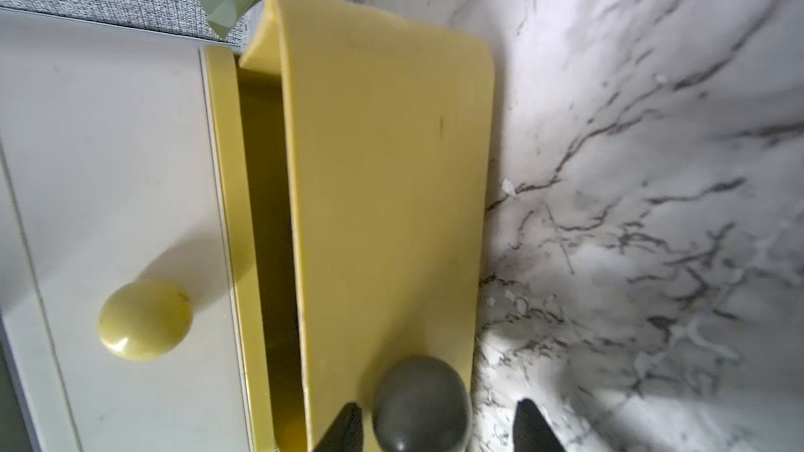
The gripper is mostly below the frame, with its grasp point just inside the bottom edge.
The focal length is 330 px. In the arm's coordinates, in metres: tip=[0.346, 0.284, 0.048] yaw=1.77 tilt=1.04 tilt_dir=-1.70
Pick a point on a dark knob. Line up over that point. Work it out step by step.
Dark knob: at (421, 414)
Spot straight below the gripper: (432, 426)
Offset right in the image ≈ 0.007 m (measured parallel to the ground, though from here the point appears left of the landing spot)
Offset up in the image ≈ 0.011 m
Image right, in the arm's axes = (cos(yaw), sin(yaw)) = (cos(1.77), sin(1.77)) = (-0.198, 0.980)
Image up, in the arm's axes = (-sin(yaw), cos(yaw)) = (-0.980, -0.198)
Move = offset right * image right + offset up * image up = 0.007 * (-0.198, 0.980) + 0.011 * (-0.980, -0.198) = (-0.012, 0.005) m
Target = tip + move = (0.346, 0.284) + (-0.012, 0.005) = (0.334, 0.289) m
Distance to move = sqrt((-0.012)^2 + 0.005^2) = 0.013 m
Lined up already (within 0.02 m)? 0.013 < 0.02, so yes
